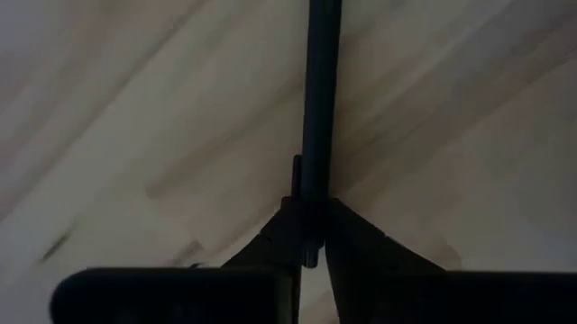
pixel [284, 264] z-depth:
6 cm
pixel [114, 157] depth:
11 cm
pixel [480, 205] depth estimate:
11 cm
